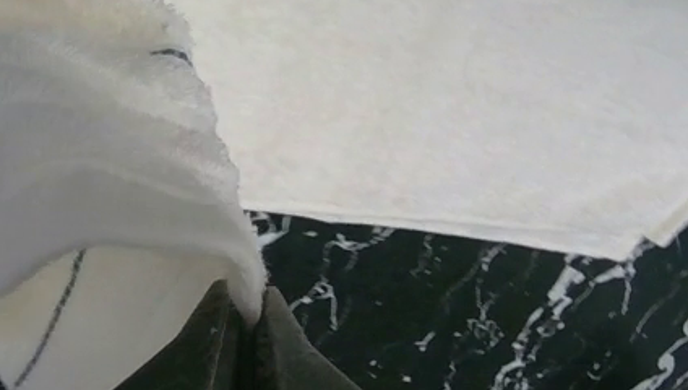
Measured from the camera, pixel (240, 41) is 23.7 centimetres away.
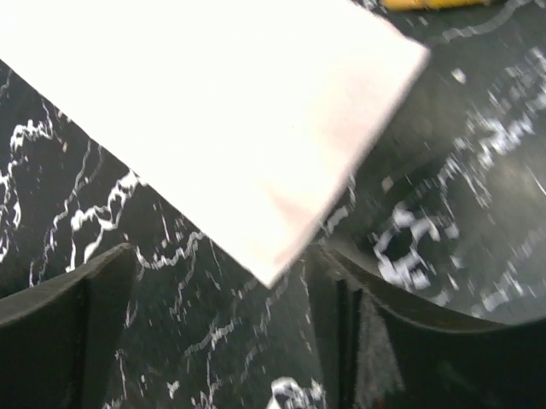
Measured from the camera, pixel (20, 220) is 33.8 centimetres away.
